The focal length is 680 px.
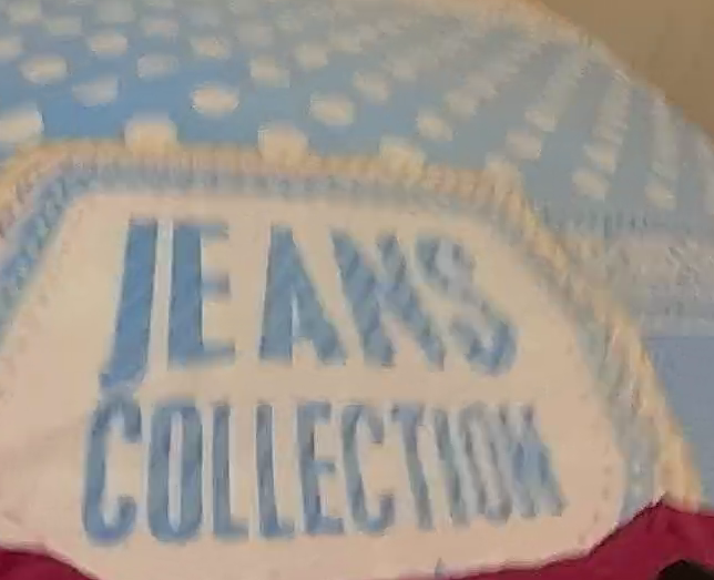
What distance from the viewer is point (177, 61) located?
1.448 ft

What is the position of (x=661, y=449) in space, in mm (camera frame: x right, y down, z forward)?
(136, 63, 274)

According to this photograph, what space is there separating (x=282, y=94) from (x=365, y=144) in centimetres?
7.0

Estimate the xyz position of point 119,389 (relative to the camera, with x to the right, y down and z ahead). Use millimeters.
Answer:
(-80, 33, 218)

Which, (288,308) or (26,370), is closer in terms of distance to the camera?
(26,370)

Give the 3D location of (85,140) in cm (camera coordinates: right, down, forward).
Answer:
(-14.0, -8.4, 33.8)

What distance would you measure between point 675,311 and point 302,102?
25.9cm

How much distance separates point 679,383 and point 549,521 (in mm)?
128

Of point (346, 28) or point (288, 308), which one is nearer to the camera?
point (288, 308)

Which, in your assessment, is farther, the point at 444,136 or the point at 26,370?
the point at 444,136

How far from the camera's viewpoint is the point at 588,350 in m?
0.306

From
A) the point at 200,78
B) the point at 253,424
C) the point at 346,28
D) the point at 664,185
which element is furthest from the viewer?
the point at 346,28

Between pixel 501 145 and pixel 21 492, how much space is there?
0.383 meters

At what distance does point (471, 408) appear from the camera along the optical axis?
0.850 feet

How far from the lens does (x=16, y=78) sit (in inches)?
15.12

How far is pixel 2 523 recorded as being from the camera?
0.554 ft

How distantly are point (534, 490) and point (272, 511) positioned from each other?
0.327ft

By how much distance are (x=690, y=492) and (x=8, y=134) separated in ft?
1.232

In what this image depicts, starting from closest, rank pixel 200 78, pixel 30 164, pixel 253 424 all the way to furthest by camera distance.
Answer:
pixel 253 424 < pixel 30 164 < pixel 200 78

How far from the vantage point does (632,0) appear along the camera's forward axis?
5.410 feet

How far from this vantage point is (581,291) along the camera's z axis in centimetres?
34.6

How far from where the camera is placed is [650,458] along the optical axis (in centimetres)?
26.8

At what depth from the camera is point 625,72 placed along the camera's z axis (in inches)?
31.35
